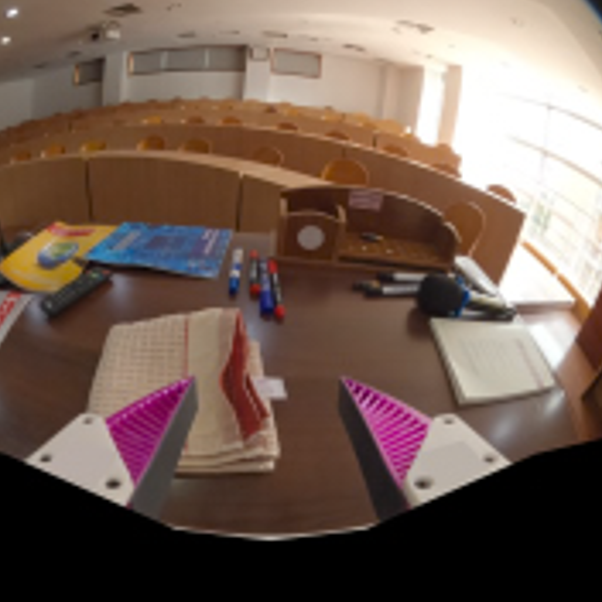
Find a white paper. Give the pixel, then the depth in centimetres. 497,360, 42.4 centimeters
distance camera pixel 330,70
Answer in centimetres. 535.5 centimeters
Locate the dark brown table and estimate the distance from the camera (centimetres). 316,350, 41.6 centimeters
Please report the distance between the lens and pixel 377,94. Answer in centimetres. 574.0 centimeters
